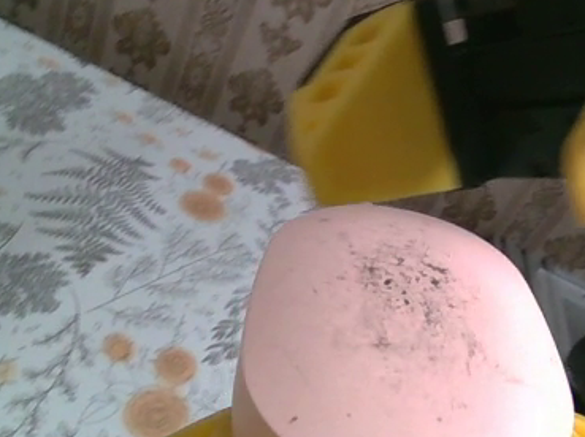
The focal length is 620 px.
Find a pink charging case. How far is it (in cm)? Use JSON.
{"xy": [401, 406], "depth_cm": 6.2}
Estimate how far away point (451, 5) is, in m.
0.194
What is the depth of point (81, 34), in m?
0.696
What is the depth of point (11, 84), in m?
0.557
